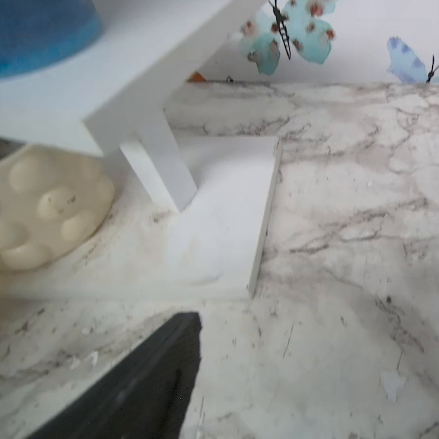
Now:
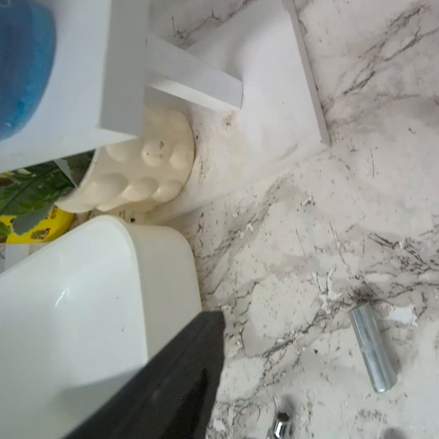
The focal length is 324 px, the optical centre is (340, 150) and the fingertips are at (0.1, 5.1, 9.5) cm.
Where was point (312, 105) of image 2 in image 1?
[255, 246]
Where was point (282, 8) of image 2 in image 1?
[271, 153]
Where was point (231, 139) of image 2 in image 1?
[149, 238]
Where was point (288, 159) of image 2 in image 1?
[199, 288]
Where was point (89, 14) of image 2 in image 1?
[143, 44]
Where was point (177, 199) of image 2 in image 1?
[28, 274]
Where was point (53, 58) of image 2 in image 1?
[76, 53]
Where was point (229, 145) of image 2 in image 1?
[141, 242]
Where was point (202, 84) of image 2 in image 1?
[164, 167]
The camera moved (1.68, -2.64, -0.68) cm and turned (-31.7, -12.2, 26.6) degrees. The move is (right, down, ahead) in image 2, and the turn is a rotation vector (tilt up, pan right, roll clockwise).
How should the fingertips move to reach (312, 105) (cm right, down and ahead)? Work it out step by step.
Same point in image 1: (255, 246)
Lens distortion: small, but non-square pixels can throw off triangulation
Depth ~ 25.7 cm
Right of the camera ~ -2.3 cm
Down from the camera ~ -3.3 cm
From the fingertips = (right, down, depth) - fingertips = (-2.3, -3.3, 25.7) - (0.1, 5.1, 9.5) = (-2.4, -8.4, 16.2) cm
If I closed now, would that point be between the fingertips? no
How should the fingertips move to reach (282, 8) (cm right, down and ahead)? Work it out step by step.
Same point in image 1: (271, 153)
Lens distortion: small, but non-square pixels can throw off triangulation
Depth ~ 28.4 cm
Right of the camera ~ -5.1 cm
Down from the camera ~ -11.6 cm
From the fingertips = (right, down, depth) - fingertips = (-5.1, -11.6, 28.4) - (0.1, 5.1, 9.5) = (-5.2, -16.7, 18.9) cm
If I closed now, would that point be between the fingertips? no
